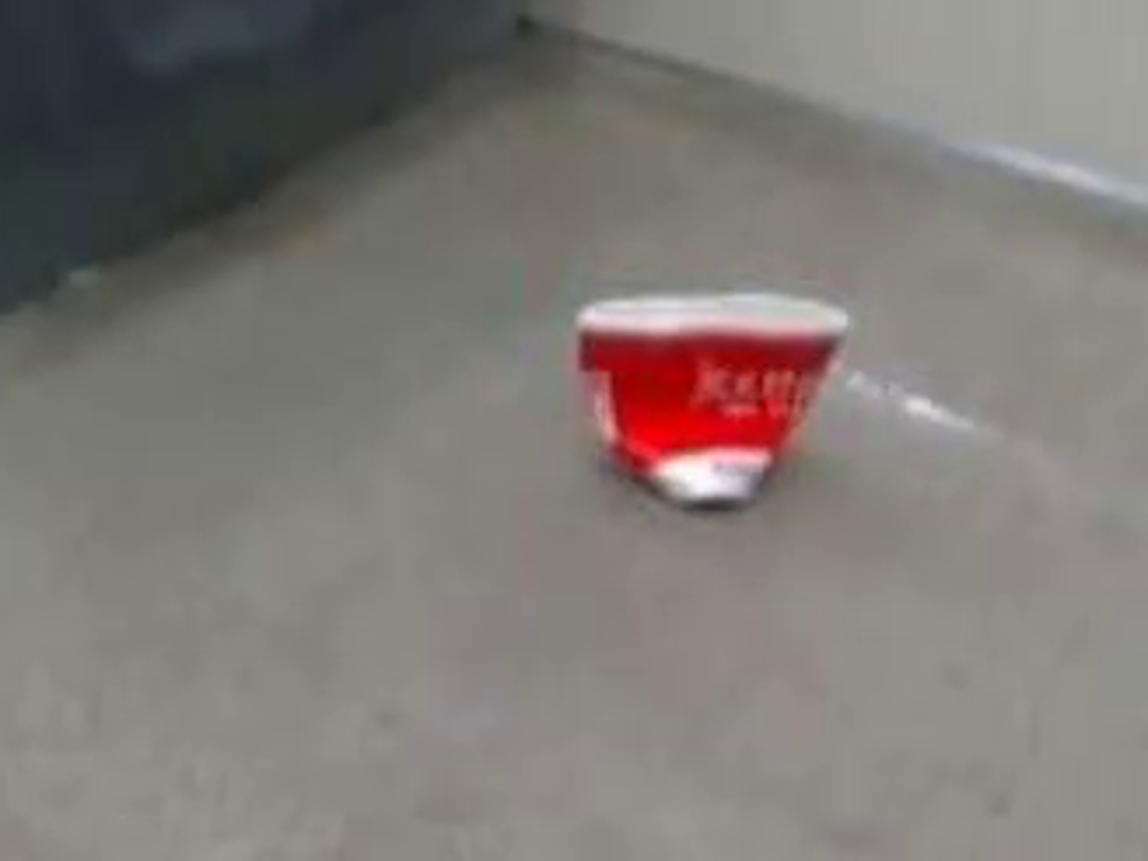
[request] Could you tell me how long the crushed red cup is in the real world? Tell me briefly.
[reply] 12.7 centimeters, roughly.
